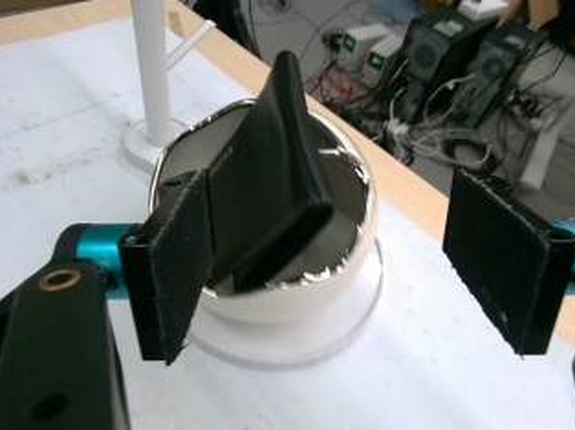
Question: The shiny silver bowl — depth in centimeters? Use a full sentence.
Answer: The shiny silver bowl sits 19.7 centimeters from the camera.

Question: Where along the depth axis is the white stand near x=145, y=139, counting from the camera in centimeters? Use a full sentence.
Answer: From the look of it, the white stand near x=145, y=139 is 33.8 centimeters from the camera.

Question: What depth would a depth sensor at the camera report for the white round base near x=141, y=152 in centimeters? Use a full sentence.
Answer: The distance between the lens and the white round base near x=141, y=152 is 32.8 centimeters.

